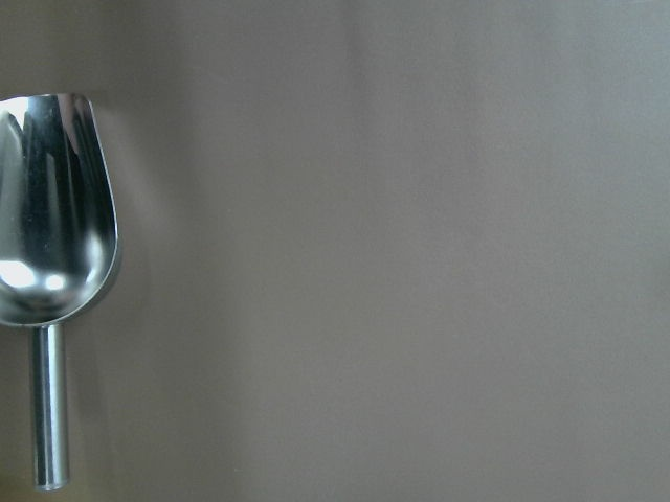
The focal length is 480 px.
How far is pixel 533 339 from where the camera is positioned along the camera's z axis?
0.340 meters

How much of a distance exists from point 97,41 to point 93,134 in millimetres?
62

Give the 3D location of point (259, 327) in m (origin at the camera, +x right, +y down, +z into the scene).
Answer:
(-0.053, 0.054, 0.333)

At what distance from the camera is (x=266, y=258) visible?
330 millimetres

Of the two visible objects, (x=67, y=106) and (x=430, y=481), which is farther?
(x=430, y=481)

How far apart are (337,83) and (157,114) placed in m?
0.121

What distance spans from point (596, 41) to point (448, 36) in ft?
0.329

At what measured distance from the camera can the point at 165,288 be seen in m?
0.329

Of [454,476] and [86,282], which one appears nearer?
[86,282]

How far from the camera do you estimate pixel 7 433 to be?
1.094ft

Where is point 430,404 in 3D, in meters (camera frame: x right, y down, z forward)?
(0.066, 0.109, 0.341)

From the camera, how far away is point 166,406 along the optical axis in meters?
0.336

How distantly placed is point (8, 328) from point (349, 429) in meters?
0.243

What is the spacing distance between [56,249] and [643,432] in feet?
1.380

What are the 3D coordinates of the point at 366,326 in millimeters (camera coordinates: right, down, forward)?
(21, 54, 336)

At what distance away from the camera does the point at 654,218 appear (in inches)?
13.21

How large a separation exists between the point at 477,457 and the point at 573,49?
0.290 m

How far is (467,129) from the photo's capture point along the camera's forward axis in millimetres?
327

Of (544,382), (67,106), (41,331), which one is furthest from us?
(544,382)

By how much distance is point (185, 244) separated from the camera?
0.328 m

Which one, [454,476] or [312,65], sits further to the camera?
[454,476]

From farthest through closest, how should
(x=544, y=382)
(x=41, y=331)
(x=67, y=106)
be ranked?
(x=544, y=382) > (x=67, y=106) > (x=41, y=331)

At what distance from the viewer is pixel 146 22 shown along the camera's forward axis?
0.316 metres
